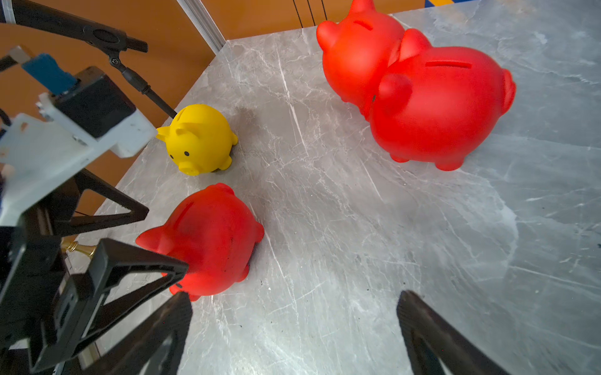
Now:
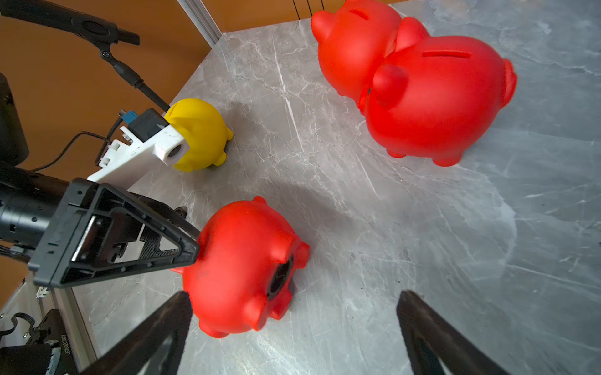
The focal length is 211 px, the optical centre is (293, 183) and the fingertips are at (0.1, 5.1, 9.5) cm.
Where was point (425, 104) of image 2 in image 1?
[428, 111]
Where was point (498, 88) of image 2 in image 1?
[498, 96]
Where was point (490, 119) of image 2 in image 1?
[490, 125]
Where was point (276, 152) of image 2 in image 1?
[281, 156]
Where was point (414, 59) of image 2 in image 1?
[418, 68]
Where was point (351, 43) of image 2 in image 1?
[355, 52]
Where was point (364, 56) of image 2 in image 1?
[368, 64]
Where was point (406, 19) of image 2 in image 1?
[409, 30]
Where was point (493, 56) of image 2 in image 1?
[493, 66]
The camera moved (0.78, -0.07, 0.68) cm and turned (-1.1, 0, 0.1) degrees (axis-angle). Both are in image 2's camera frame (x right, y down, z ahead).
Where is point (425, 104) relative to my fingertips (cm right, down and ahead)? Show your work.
Same point in image 1: (428, 111)
Lens distortion: small
Without the rotation = (428, 111) rotated by (1.1, 0, -0.1) degrees = (429, 106)
Shift in x = 429 - 425 = 4 px, too small to triangulate
Depth by eye: about 17.2 cm
Right of the camera: about 10.8 cm
Down from the camera: about -6.0 cm
Offset = (right, down, depth) - fingertips = (10.8, -6.0, 17.2) - (0.1, 5.1, 9.5) = (10.7, -11.1, 7.7) cm
Is that point where the fingertips would close? no
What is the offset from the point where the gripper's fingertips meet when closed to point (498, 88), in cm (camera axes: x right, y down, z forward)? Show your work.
Same point in image 1: (498, 96)
Lens distortion: small
Without the rotation = (498, 96) rotated by (1.1, 0, -0.1) degrees = (500, 91)
Shift in y = 91 - 88 = 3 px, too small to triangulate
Depth by eye: about 16.3 cm
Right of the camera: about 15.9 cm
Down from the camera: about -6.8 cm
Offset = (right, down, depth) - fingertips = (15.9, -6.8, 16.3) - (0.1, 5.1, 9.5) = (15.8, -11.9, 6.8) cm
Is that point where the fingertips would close? no
